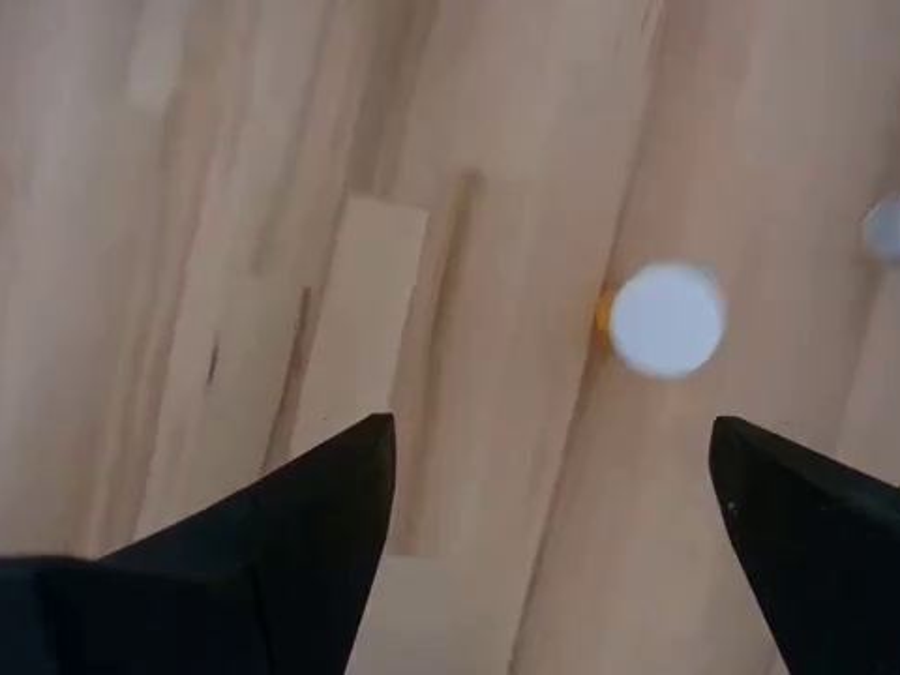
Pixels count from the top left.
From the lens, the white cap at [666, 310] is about 9 inches away.
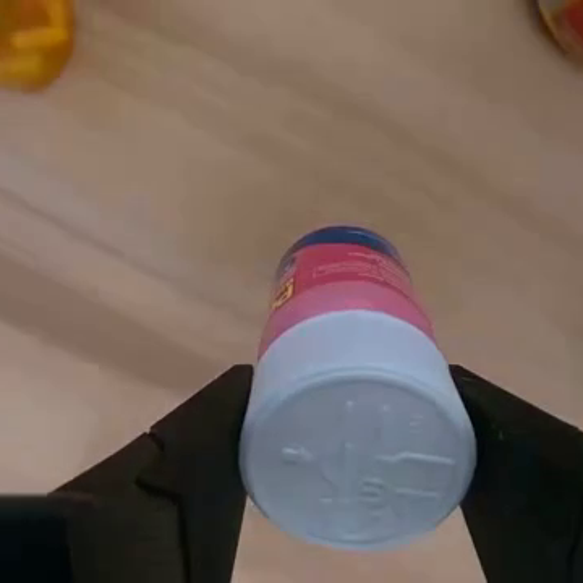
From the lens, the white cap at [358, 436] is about 3 inches away.
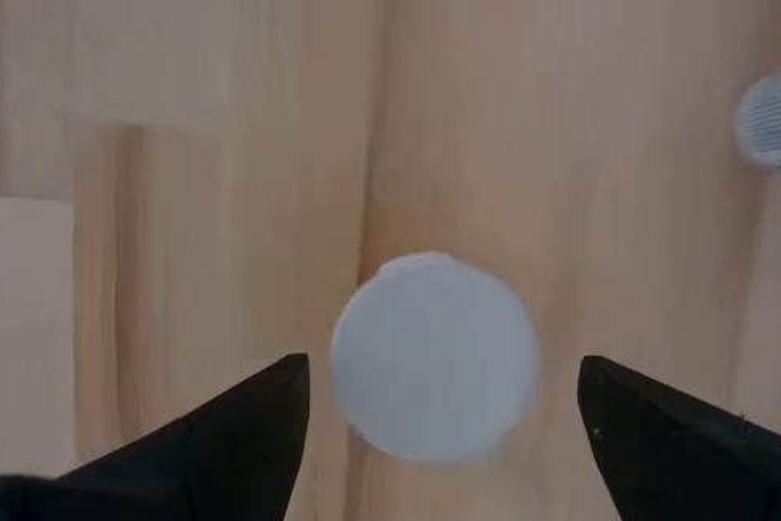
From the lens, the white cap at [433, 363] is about 4 inches away.
